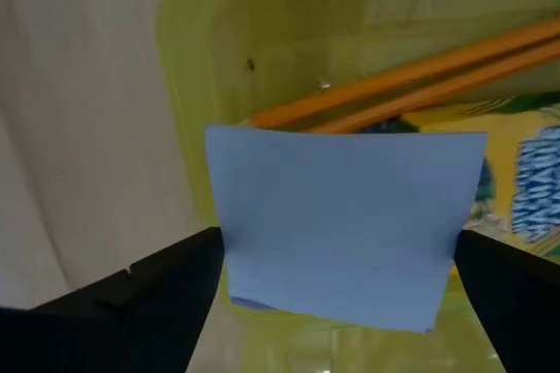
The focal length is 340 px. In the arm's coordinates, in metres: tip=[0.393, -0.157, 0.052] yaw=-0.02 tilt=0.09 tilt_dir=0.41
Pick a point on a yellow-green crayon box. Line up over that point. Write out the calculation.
Yellow-green crayon box: at (547, 197)
Spot straight below the gripper: (346, 248)
Offset right in the image ≈ 0.096 m
Offset up in the image ≈ 0.003 m
Image right, in the arm's axes = (cos(yaw), sin(yaw)) = (cos(-0.02), sin(-0.02)) = (1.000, -0.020)
Image up, in the arm's axes = (-sin(yaw), cos(yaw)) = (0.020, 1.000)
Move = offset right * image right + offset up * image up = 0.096 * (1.000, -0.020) + 0.003 * (0.020, 1.000) = (0.096, 0.001) m
Target = tip + move = (0.393, -0.157) + (0.096, 0.001) = (0.489, -0.156) m
Distance to move = sqrt(0.096^2 + 0.001^2) = 0.096 m
Lined up before the move (within 0.02 m)? 0.096 >= 0.02, so no
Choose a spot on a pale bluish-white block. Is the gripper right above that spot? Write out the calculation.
Pale bluish-white block: at (344, 222)
Spot straight below the gripper: (346, 248)
Offset right in the image ≈ -0.001 m
Offset up in the image ≈ 0.011 m
Image right, in the arm's axes = (cos(yaw), sin(yaw)) = (cos(-0.02), sin(-0.02)) = (1.000, -0.020)
Image up, in the arm's axes = (-sin(yaw), cos(yaw)) = (0.020, 1.000)
Move = offset right * image right + offset up * image up = -0.001 * (1.000, -0.020) + 0.011 * (0.020, 1.000) = (-0.001, 0.011) m
Target = tip + move = (0.393, -0.157) + (-0.001, 0.011) = (0.392, -0.146) m
Distance to move = sqrt((-0.001)^2 + 0.011^2) = 0.011 m
Lined up (within 0.02 m)? 0.011 < 0.02, so yes
